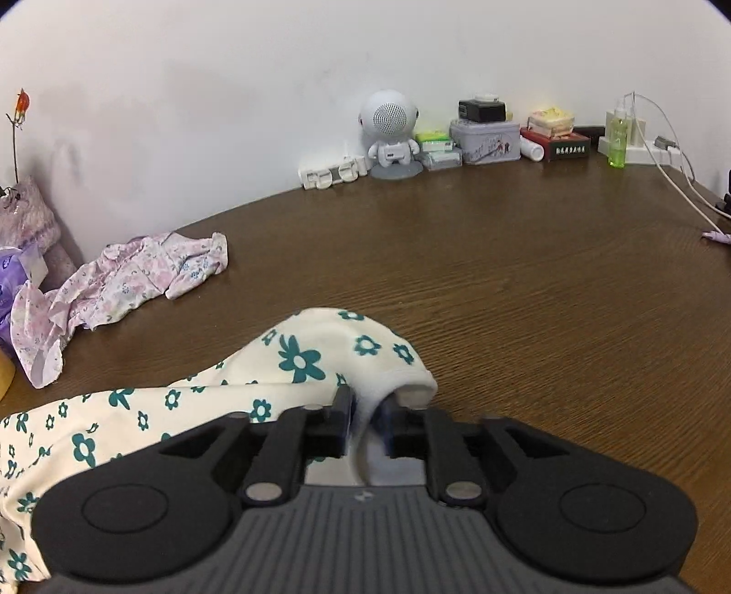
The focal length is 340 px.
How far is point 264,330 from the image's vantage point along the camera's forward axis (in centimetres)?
28.7

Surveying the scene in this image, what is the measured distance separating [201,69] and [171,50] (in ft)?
0.224

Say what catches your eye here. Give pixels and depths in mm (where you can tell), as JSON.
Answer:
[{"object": "green bottle", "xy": [616, 136], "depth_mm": 406}, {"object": "tin", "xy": [484, 139], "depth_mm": 459}, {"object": "brown table", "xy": [525, 283], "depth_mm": 270}, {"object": "cloth", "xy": [301, 360]}, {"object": "white cable", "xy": [671, 181]}]

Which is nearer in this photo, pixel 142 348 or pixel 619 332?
pixel 619 332

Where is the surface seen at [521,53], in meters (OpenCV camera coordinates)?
(0.275, -0.451, 0.430)

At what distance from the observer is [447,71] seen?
45.0 centimetres

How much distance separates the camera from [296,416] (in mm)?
87

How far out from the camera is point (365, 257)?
33.9cm

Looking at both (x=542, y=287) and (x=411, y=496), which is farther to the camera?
(x=542, y=287)

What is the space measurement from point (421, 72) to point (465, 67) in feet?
0.259

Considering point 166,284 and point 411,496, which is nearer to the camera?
point 411,496

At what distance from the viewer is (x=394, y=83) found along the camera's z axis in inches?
18.03

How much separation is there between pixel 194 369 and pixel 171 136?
16.32 inches

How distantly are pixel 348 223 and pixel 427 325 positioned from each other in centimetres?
19.6

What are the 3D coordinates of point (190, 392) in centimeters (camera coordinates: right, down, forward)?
(-10.1, 4.8, 17.5)

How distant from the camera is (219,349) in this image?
277 mm

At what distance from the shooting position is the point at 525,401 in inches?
7.62

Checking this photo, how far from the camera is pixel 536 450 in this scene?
0.230 ft
